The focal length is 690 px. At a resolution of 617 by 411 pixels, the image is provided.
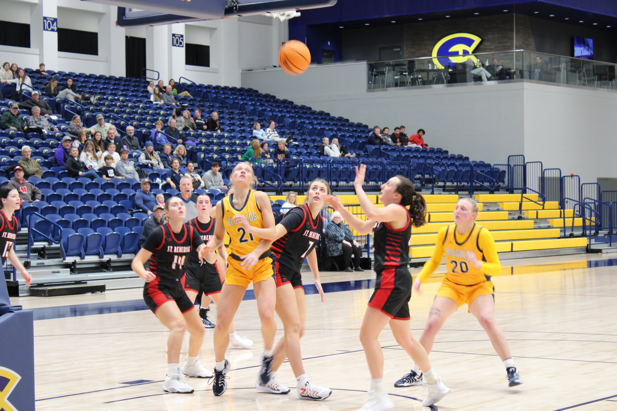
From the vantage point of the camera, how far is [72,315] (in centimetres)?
894

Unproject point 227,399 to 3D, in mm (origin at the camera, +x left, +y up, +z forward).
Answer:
(566, -1354, 4801)

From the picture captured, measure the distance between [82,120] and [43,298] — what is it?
8031 mm

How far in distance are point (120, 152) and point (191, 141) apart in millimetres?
3368

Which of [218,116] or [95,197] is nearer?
[95,197]

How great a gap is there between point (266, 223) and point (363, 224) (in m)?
0.70

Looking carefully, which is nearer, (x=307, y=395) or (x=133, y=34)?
(x=307, y=395)

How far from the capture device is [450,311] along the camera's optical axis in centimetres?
515

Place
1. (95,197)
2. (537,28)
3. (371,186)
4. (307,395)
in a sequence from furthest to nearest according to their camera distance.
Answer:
(537,28), (371,186), (95,197), (307,395)

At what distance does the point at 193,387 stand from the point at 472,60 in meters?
20.0

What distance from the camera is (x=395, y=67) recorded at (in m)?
24.9

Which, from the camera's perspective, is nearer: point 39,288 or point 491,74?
point 39,288

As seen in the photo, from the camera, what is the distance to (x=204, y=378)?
556 centimetres

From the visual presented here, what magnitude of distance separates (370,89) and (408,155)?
5217mm

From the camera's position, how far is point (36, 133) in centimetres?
1559

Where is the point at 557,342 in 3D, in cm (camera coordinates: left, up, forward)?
(-240, -132, 666)

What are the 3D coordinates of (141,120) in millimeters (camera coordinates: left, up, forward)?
(4528, 2299, 18688)

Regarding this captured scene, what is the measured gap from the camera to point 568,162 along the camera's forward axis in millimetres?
23828

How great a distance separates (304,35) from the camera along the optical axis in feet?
93.2

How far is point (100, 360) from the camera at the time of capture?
629 centimetres

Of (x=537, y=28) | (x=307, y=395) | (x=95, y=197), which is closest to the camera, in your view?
(x=307, y=395)

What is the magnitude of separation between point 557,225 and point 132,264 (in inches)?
672

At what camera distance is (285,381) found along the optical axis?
212 inches
